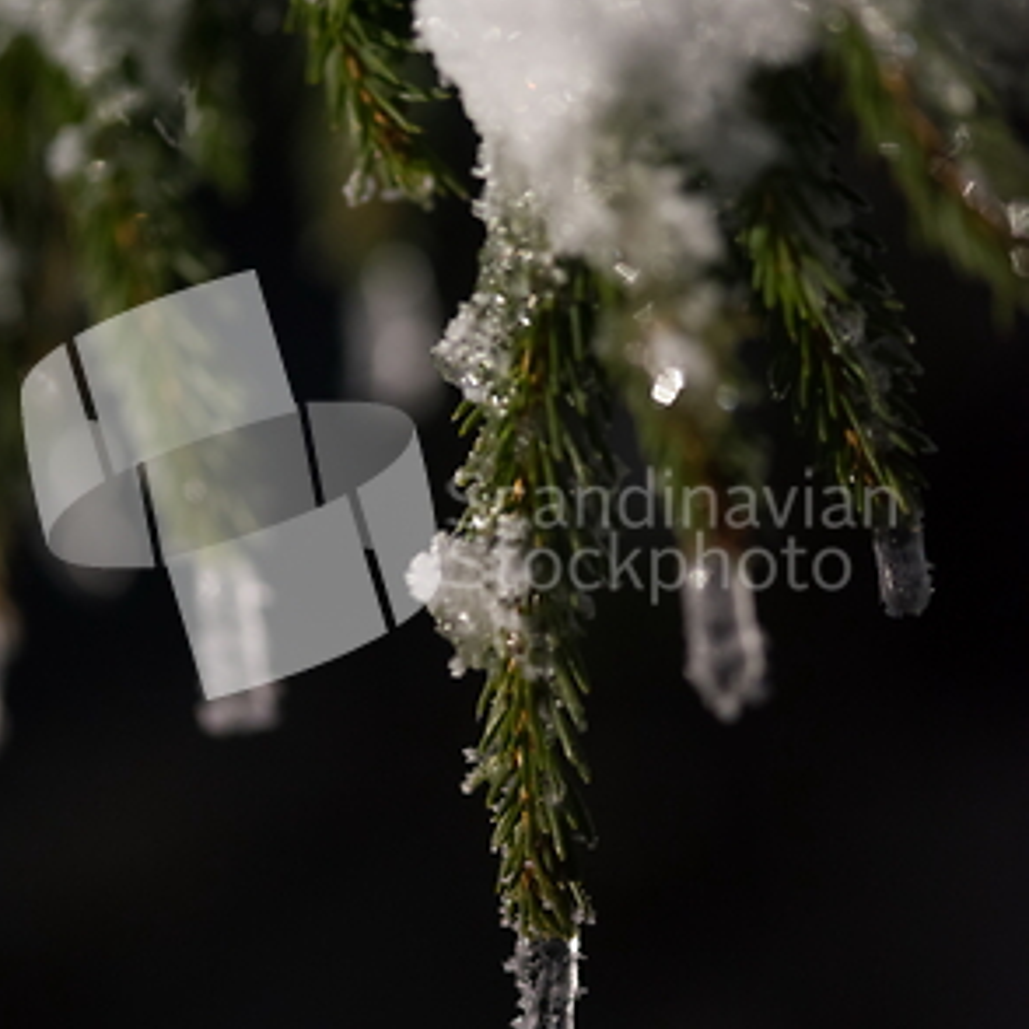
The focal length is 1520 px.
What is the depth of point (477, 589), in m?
0.213
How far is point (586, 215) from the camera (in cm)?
21.3
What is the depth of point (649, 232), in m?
0.213
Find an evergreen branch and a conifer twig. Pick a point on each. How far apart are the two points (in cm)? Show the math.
Evergreen branch: pixel (533, 593), depth ≈ 21.1 cm
Conifer twig: pixel (365, 22), depth ≈ 21.9 cm
Difference in the image plane ≈ 8.5 cm
Depth difference = 21.9 - 21.1 = 0.8 cm
Total distance = √(difference in the image plane² + depth difference²) = √(8.5² + 0.8²) = 8.5 cm
